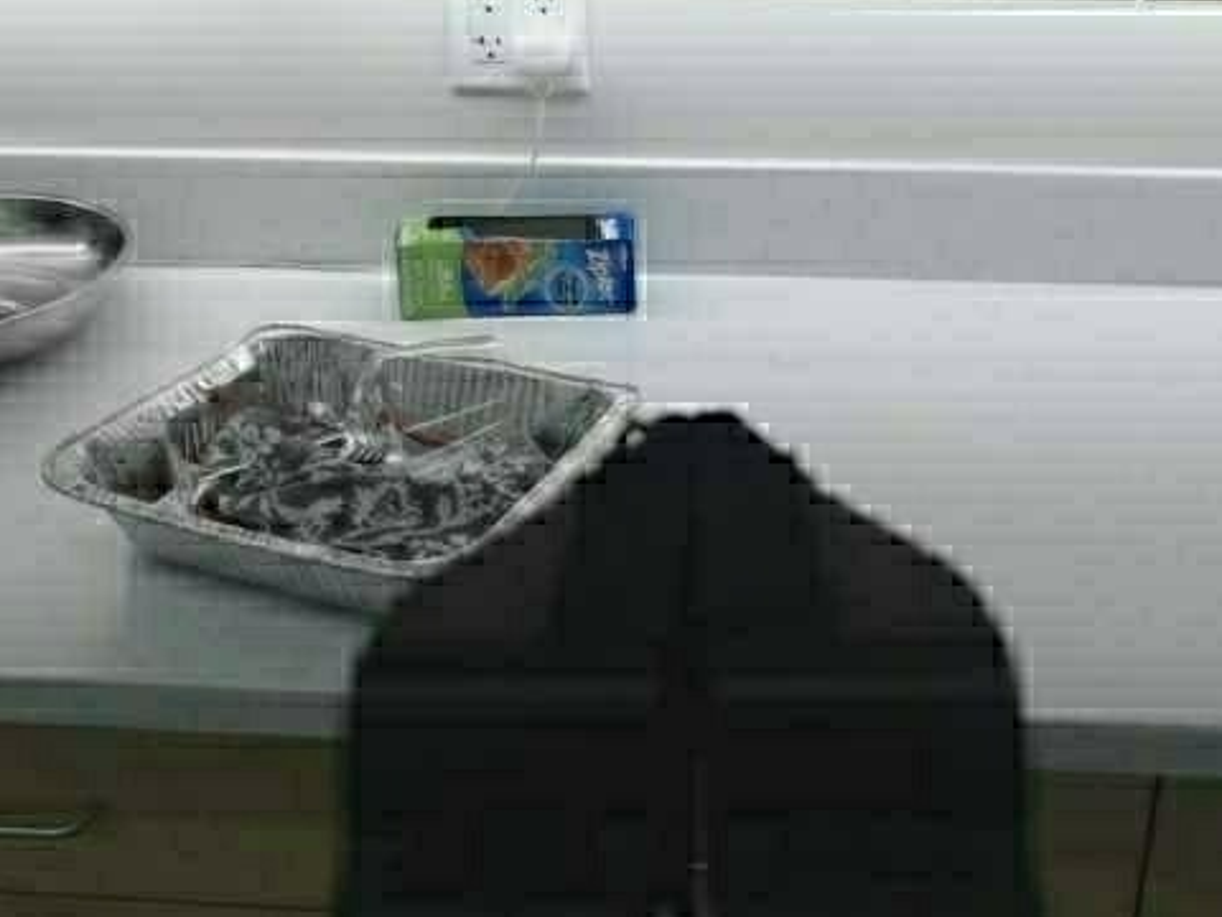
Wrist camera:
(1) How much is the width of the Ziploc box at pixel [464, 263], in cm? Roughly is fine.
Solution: 7 centimeters
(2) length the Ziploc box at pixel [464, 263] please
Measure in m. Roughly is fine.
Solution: 0.17 meters
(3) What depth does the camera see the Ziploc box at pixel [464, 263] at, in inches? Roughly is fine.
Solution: 47 inches
